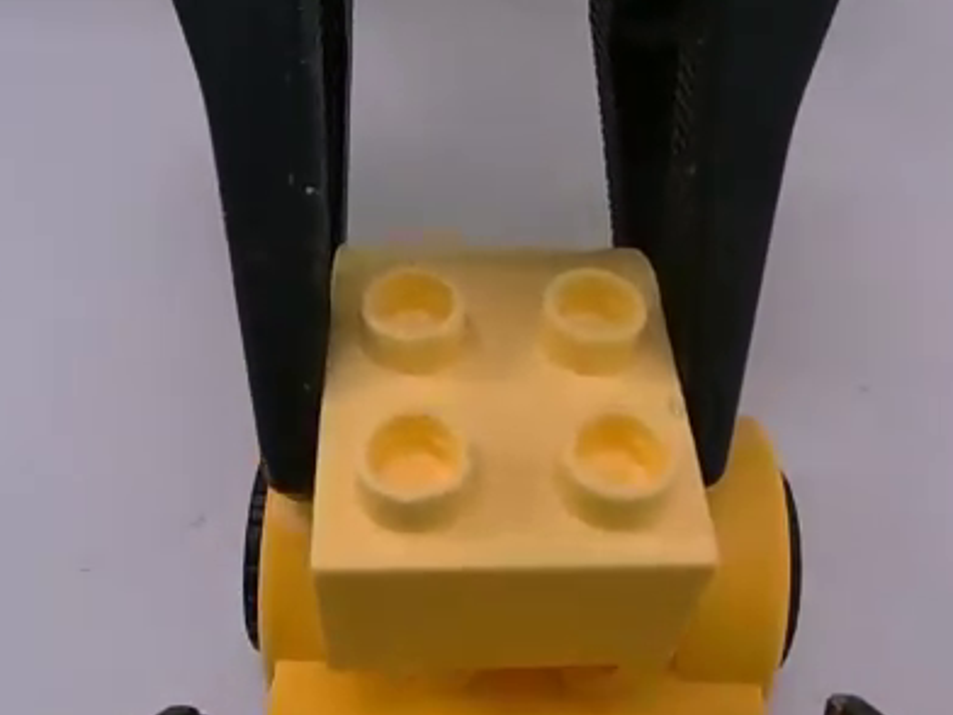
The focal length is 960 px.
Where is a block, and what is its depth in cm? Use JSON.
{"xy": [514, 519], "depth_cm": 8.3}
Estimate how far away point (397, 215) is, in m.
0.179
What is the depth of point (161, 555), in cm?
13.0
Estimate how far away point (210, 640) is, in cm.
12.2
